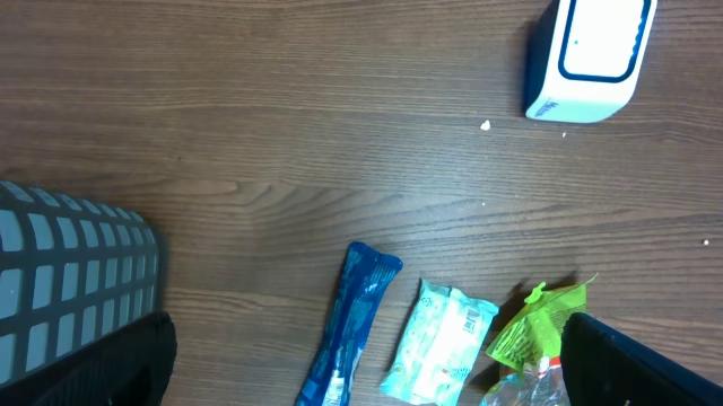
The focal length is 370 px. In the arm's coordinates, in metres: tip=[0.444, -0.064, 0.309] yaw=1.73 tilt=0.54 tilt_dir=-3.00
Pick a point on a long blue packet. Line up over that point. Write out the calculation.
Long blue packet: at (373, 268)
Going straight down, the gripper lands at: (358, 259)
Offset right in the picture ≈ 0.016 m
Offset up in the picture ≈ -0.009 m
Picture right, in the arm's axes = (cos(yaw), sin(yaw)) = (cos(1.73), sin(1.73)) = (-0.159, 0.987)
Picture up, in the arm's axes = (-sin(yaw), cos(yaw)) = (-0.987, -0.159)
Move = offset right × picture right + offset up × picture up = 0.016 × (-0.159, 0.987) + (-0.009) × (-0.987, -0.159) = (0.006, 0.017) m
Target = tip + move = (0.444, -0.064) + (0.006, 0.017) = (0.450, -0.047) m
Distance to move = √(0.006² + 0.017²) = 0.018 m
Lined up before the move (within 0.02 m)? 0.018 < 0.02, so yes
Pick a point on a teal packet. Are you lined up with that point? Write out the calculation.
Teal packet: at (450, 320)
Going straight down, the gripper lands at: (358, 259)
Offset right in the picture ≈ 0.095 m
Offset up in the picture ≈ -0.061 m
Picture right, in the arm's axes = (cos(yaw), sin(yaw)) = (cos(1.73), sin(1.73)) = (-0.159, 0.987)
Picture up, in the arm's axes = (-sin(yaw), cos(yaw)) = (-0.987, -0.159)
Move = offset right × picture right + offset up × picture up = 0.095 × (-0.159, 0.987) + (-0.061) × (-0.987, -0.159) = (0.045, 0.103) m
Target = tip + move = (0.444, -0.064) + (0.045, 0.103) = (0.489, 0.039) m
Distance to move = √(0.045² + 0.103²) = 0.112 m
Lined up (within 0.02 m)? 0.112 ≥ 0.02, so no
